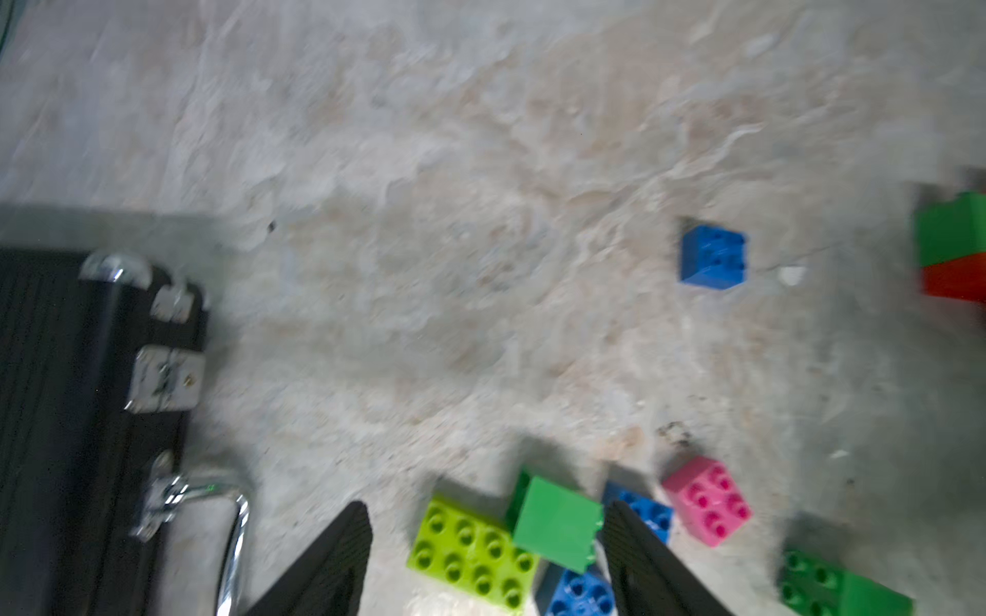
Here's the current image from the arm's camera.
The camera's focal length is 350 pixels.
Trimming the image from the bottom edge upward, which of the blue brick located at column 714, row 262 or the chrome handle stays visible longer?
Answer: The blue brick
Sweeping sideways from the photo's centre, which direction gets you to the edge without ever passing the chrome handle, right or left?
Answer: Right
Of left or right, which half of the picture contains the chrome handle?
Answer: Left
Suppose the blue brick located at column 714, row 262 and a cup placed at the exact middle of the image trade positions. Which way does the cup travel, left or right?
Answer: Right
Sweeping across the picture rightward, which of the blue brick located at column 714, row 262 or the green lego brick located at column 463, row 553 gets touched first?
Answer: The green lego brick
